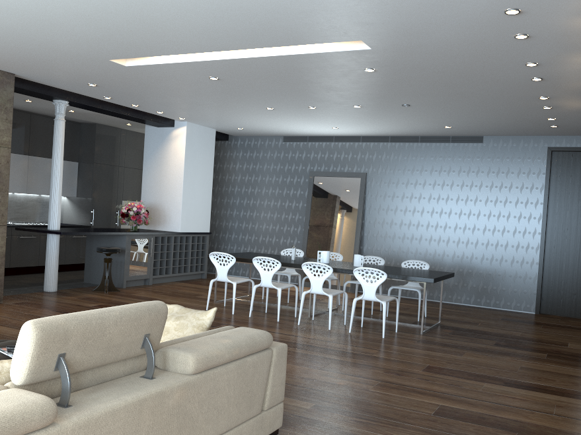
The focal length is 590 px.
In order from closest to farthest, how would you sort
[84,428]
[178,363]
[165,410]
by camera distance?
[84,428] < [165,410] < [178,363]

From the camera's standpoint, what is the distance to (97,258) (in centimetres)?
1006

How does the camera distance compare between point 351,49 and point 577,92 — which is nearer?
point 351,49

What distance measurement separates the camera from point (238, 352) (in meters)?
3.20

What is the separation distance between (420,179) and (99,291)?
5882mm

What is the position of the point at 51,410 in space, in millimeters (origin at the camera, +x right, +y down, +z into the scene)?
(-858, 693, 2113)

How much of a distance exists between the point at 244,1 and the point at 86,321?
2.93m

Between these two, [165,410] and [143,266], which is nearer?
[165,410]

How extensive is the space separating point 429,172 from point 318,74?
4654 mm

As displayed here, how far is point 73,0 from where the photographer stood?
186 inches

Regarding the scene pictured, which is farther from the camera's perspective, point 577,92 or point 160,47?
point 577,92

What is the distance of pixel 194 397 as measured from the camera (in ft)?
9.42

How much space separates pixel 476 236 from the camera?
33.5ft

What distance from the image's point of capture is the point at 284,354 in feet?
12.1

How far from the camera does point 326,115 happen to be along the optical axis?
9275mm

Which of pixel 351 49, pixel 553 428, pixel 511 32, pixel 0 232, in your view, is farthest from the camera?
pixel 0 232

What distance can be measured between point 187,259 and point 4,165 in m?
4.30

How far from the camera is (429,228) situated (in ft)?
34.8

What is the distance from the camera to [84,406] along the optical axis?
2.36m

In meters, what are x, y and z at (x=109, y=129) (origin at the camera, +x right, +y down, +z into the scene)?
(-3.75, -1.84, 12.29)

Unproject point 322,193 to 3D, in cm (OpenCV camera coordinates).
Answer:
(64, -47, 1155)

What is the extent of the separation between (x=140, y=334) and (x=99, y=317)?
0.30m

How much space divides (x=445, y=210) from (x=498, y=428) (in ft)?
22.1
